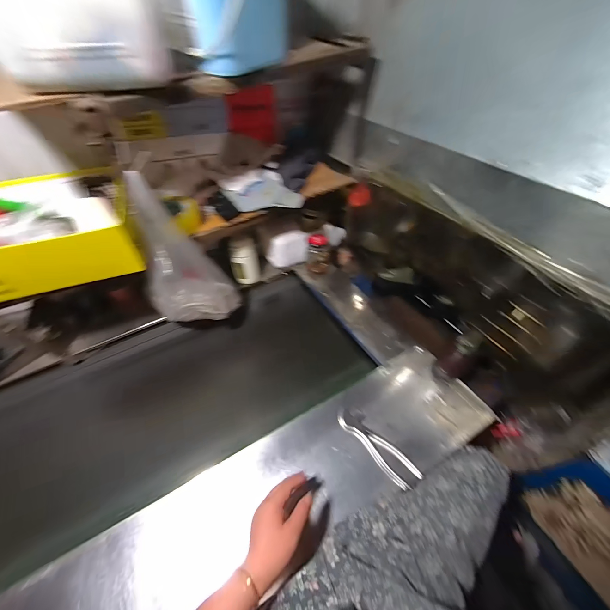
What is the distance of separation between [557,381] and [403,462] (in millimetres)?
609

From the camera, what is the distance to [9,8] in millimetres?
337

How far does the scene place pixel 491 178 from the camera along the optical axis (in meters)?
0.525

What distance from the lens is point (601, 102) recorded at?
41.7cm

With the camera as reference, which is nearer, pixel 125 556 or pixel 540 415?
pixel 125 556

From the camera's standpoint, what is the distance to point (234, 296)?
2.647ft

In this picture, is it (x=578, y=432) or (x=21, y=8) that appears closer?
(x=21, y=8)

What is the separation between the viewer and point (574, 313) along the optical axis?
52.4 cm

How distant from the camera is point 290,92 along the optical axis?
0.824 meters

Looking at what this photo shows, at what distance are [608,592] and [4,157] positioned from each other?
1.882 m

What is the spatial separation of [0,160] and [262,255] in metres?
0.672

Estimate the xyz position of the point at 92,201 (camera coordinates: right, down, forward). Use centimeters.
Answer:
(-47.6, -23.1, 61.5)

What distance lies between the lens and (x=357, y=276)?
1085 millimetres

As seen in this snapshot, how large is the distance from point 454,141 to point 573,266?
0.347 metres

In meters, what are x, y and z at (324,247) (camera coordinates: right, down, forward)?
(0.065, -0.193, 0.930)

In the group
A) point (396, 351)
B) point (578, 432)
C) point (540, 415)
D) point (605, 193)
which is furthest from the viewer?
point (540, 415)

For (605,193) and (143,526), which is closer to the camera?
(605,193)

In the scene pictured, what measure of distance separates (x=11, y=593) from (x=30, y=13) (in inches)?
32.90

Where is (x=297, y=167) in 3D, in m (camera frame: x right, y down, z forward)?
(-0.021, -0.402, 0.803)

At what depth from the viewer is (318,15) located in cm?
71.3

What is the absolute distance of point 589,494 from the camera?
0.710 metres

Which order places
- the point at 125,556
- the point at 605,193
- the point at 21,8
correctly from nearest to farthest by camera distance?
the point at 21,8 → the point at 605,193 → the point at 125,556

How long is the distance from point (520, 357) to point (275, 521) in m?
0.870
